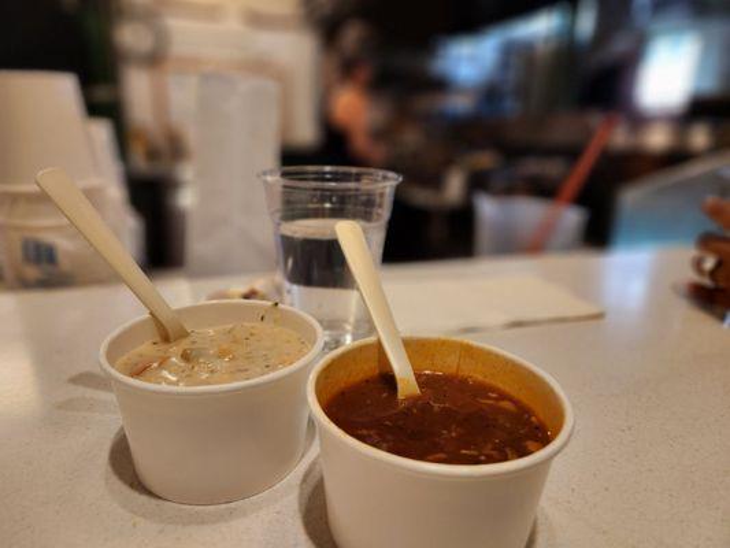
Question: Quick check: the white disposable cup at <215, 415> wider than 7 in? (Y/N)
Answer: N

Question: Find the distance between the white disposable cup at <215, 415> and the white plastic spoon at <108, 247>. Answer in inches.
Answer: 4.6 in

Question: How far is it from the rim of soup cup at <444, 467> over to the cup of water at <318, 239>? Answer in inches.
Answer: 8.7 in

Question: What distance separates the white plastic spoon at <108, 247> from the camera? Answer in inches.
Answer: 13.5 in

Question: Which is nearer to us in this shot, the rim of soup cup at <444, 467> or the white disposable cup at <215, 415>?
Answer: The rim of soup cup

